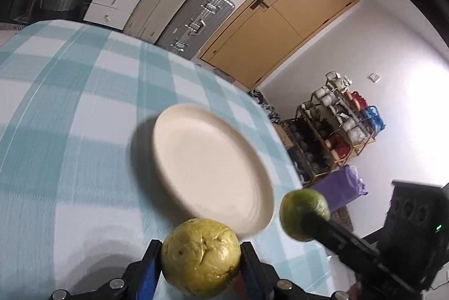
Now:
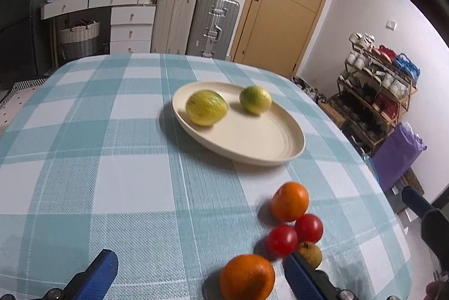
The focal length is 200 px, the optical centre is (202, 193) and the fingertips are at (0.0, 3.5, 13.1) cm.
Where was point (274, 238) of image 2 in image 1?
out of view
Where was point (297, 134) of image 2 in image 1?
[267, 192]
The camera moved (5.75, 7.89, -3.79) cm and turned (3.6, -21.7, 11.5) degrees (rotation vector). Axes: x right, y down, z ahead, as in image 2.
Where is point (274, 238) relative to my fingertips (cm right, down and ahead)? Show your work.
In image 1: out of view, so can't triangulate
Estimated depth ≈ 16.7 cm
Right of the camera ≈ 6.5 cm
Down from the camera ≈ 4.0 cm
From the fingertips = (right, down, depth) − fingertips = (6.5, 4.0, 16.7) − (0.0, 3.5, 13.1) = (6.5, 0.5, 3.6) cm
Would the fingertips close on that exact spot? no
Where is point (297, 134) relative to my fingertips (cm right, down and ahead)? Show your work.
In image 1: (267, 192)
Lens distortion: too large to triangulate
Estimated depth ≈ 29.4 cm
Right of the camera ≈ 15.7 cm
Down from the camera ≈ -9.7 cm
From the fingertips = (right, down, depth) − fingertips = (15.7, -9.7, 29.4) − (0.0, 3.5, 13.1) = (15.7, -13.2, 16.3) cm
Would the fingertips close on that exact spot? no
